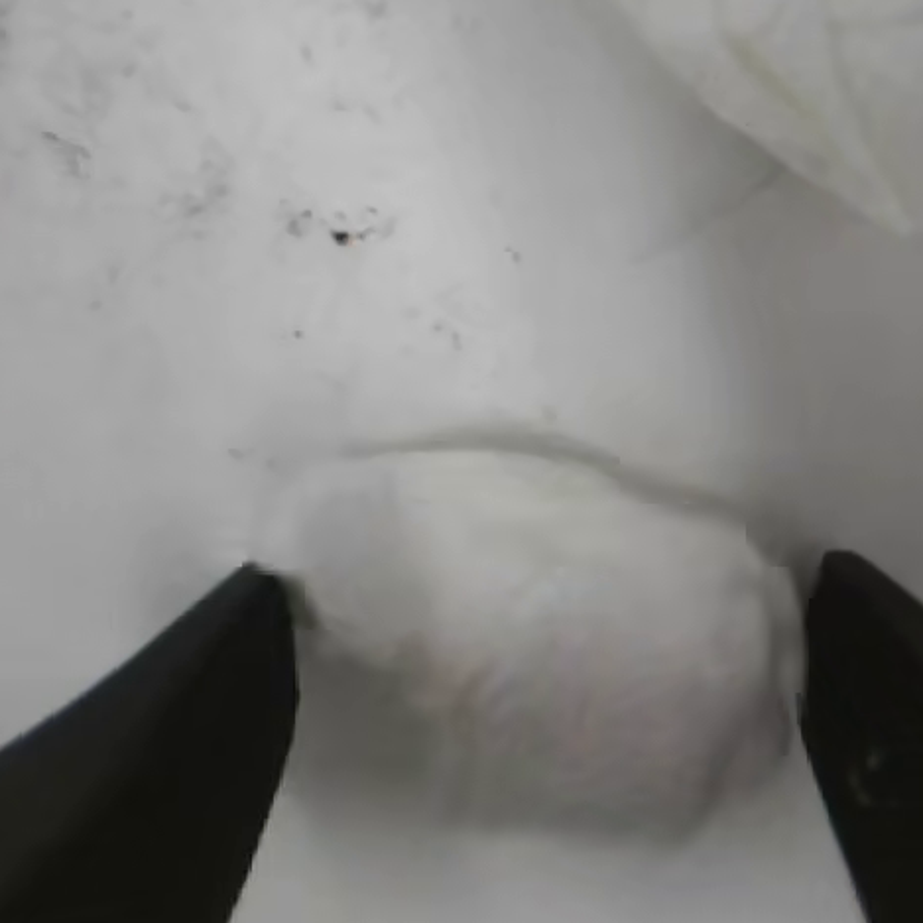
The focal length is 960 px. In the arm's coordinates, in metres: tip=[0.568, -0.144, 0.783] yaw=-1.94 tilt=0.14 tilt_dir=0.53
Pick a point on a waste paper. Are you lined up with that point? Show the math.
Waste paper: at (548, 638)
Where the gripper would land: (551, 639)
Gap right in the picture ≈ 0.000 m
Gap up in the picture ≈ 0.005 m
Picture right, in the arm's axes = (cos(yaw), sin(yaw)) = (cos(-1.94), sin(-1.94)) = (-0.361, -0.933)
Picture up, in the arm's axes = (-sin(yaw), cos(yaw)) = (0.933, -0.361)
Move = gap right · picture right + gap up · picture up = 0.000 · (-0.361, -0.933) + 0.005 · (0.933, -0.361) = (0.005, -0.002) m
New position = tip + move = (0.568, -0.144) + (0.005, -0.002) = (0.573, -0.146) m
Length of the move = √(0.005² + (-0.002)²) = 0.005 m
Lined up (within 0.02 m)? 0.005 < 0.02, so yes
